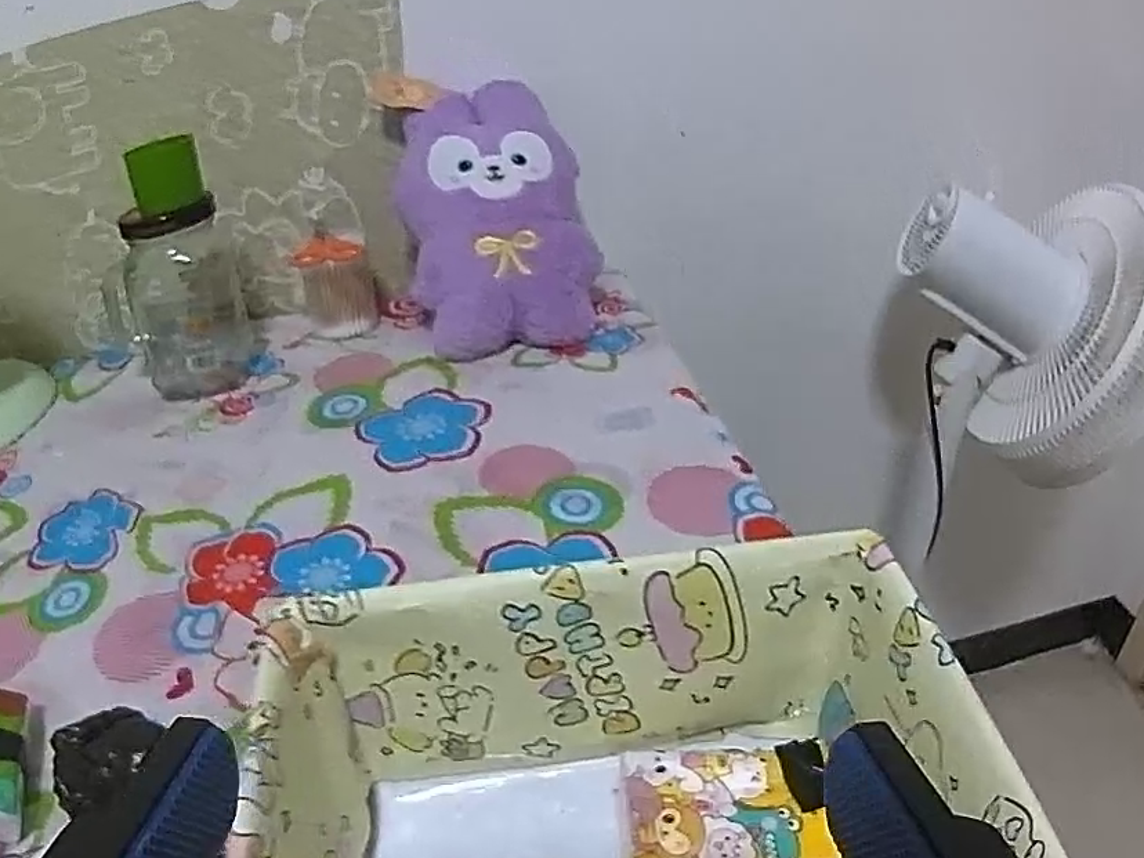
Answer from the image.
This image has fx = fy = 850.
would the purple plush be more than 50 millimeters across
[A] No
[B] Yes
Answer:
B
Can you tell how far the white floor fan is from the camera?
[A] 2440 millimeters
[B] 591 millimeters
[C] 1201 millimeters
Answer:
B
Compute the depth of the yellow cartoon-print box at pixel (778, 639) in camera coordinates.
[A] 1148 millimeters
[B] 134 millimeters
[C] 274 millimeters
[D] 561 millimeters
Answer:
C
